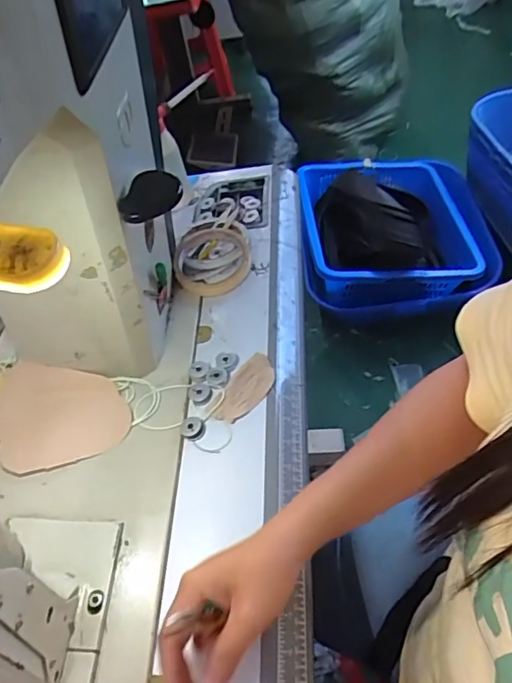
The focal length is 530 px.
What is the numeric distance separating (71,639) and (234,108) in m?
2.35

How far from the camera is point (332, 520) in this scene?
0.38 m

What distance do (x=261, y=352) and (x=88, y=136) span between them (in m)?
0.28

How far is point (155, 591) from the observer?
0.42 m

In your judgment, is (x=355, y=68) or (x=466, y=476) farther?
(x=355, y=68)

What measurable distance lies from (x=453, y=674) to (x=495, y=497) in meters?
0.14

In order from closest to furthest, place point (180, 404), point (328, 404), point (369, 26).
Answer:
1. point (180, 404)
2. point (328, 404)
3. point (369, 26)

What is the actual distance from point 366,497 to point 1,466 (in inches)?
12.94

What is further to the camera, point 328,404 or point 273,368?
point 328,404

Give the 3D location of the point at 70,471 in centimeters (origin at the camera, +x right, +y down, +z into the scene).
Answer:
(-17.2, 12.1, 48.1)

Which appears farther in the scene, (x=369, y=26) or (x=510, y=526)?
(x=369, y=26)

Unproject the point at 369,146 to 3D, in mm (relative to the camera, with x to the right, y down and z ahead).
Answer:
(417, -721, 2033)

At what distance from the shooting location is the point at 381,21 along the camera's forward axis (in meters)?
1.72

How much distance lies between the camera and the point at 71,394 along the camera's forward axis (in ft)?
1.73

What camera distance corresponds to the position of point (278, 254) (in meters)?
0.67

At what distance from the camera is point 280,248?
2.227ft

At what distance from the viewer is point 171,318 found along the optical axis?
606mm

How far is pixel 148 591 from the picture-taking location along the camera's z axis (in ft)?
1.36

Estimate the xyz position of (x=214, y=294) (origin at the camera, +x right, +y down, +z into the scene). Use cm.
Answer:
(-4.9, -5.4, 62.3)

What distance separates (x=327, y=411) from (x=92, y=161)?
1138 millimetres

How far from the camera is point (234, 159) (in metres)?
2.25

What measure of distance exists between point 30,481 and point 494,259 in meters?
1.30

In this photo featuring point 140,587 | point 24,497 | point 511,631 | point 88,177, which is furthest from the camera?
point 24,497
